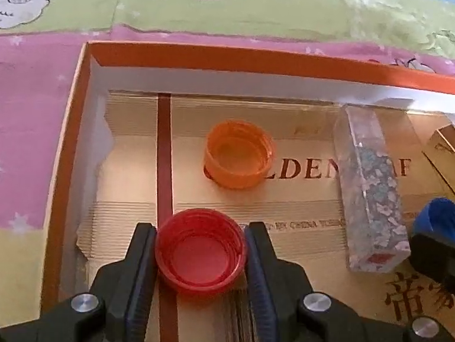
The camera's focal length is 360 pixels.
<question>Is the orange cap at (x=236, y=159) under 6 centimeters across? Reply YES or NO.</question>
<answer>YES</answer>
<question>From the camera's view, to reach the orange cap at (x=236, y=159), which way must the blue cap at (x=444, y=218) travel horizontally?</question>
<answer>left</answer>
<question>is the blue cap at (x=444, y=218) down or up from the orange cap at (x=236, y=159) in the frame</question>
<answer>down</answer>
